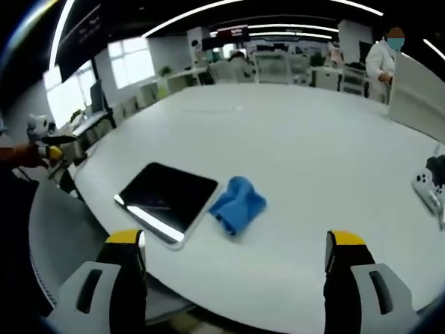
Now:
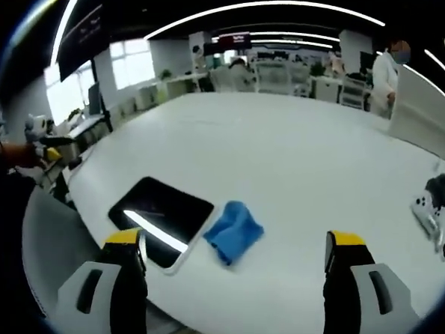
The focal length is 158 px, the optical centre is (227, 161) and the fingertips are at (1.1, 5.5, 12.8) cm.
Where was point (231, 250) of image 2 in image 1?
[236, 221]
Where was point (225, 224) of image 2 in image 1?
[229, 197]
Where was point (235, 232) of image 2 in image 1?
[239, 204]
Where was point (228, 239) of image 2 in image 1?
[232, 210]
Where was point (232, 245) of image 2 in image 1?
[236, 216]
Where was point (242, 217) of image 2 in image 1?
[245, 191]
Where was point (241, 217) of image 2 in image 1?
[244, 191]
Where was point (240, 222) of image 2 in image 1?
[243, 195]
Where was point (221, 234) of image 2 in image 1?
[226, 207]
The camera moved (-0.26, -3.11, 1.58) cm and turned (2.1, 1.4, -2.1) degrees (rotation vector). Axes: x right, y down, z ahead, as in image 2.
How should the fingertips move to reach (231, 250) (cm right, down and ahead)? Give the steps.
In image 1: (236, 221)
Lens distortion: too large to triangulate
Depth ≈ 19.8 cm
Right of the camera ≈ 0.5 cm
Down from the camera ≈ 12.5 cm
From the fingertips = (right, down, depth) - fingertips = (0.5, 12.5, 19.8) - (1.1, 5.5, 12.8) = (-0.6, 7.0, 7.0) cm
Between the fingers? no
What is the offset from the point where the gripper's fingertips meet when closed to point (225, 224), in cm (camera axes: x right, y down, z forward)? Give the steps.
In image 1: (229, 197)
Lens distortion: too large to triangulate
Depth ≈ 25.3 cm
Right of the camera ≈ -0.4 cm
Down from the camera ≈ 10.5 cm
From the fingertips = (right, down, depth) - fingertips = (-0.4, 10.5, 25.3) - (1.1, 5.5, 12.8) = (-1.5, 5.0, 12.5) cm
Between the fingers? no
